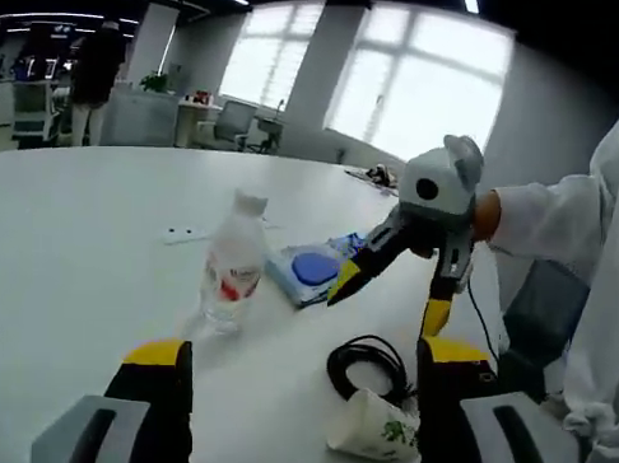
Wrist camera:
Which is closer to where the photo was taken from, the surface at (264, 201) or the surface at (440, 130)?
The surface at (264, 201).

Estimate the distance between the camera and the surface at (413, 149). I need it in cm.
236 cm.

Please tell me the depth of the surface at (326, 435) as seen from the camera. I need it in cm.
21 cm.

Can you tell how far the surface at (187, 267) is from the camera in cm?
38 cm.

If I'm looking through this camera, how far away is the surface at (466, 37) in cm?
179 cm.

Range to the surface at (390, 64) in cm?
233 cm.

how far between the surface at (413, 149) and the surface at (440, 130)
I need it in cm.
33 cm.

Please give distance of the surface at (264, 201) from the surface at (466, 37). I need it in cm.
292 cm.

